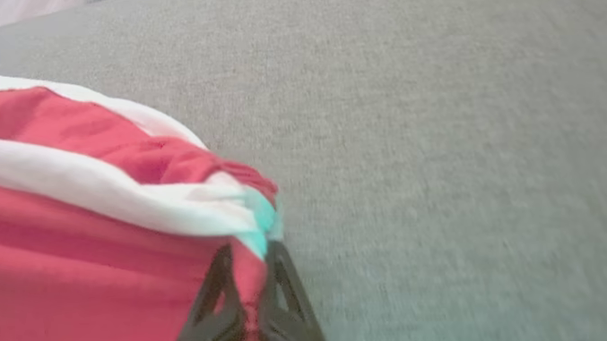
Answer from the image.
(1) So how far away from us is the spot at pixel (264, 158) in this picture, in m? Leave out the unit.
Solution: 0.204
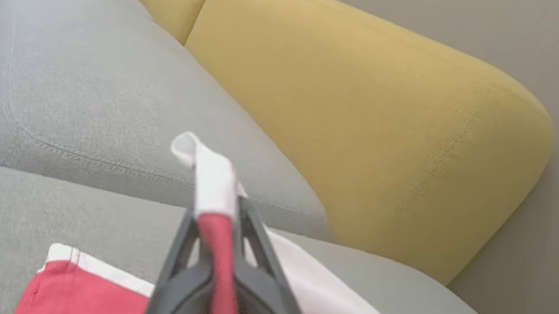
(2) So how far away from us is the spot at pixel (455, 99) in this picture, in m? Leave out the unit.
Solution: 0.772
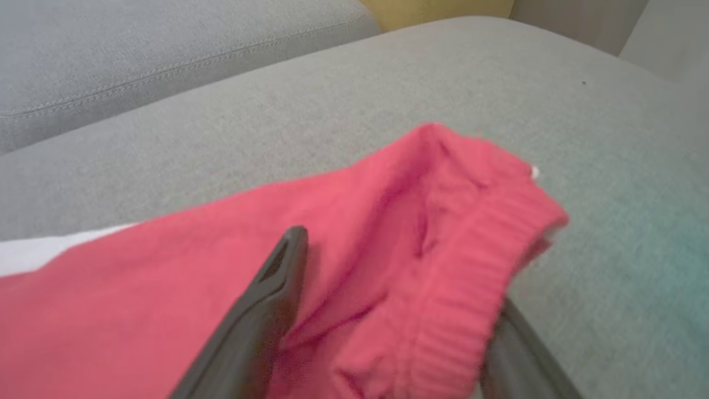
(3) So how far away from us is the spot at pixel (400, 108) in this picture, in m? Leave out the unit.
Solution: 0.250
